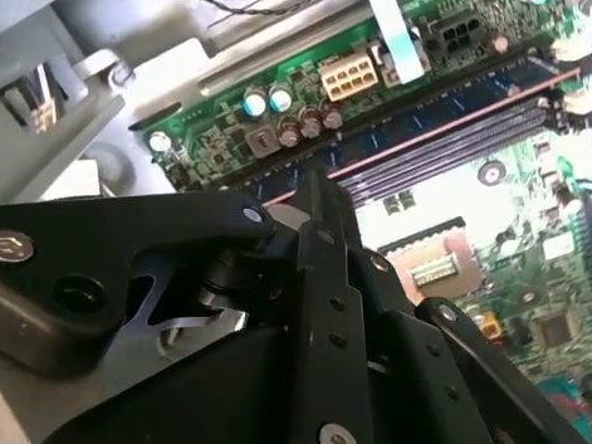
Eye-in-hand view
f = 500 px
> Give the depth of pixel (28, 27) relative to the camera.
around 15.9 cm
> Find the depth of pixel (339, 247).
around 11.5 cm
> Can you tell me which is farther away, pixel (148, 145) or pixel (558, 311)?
pixel (558, 311)
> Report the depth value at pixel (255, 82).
around 18.6 cm
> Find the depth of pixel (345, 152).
around 17.6 cm
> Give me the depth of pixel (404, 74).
around 16.5 cm
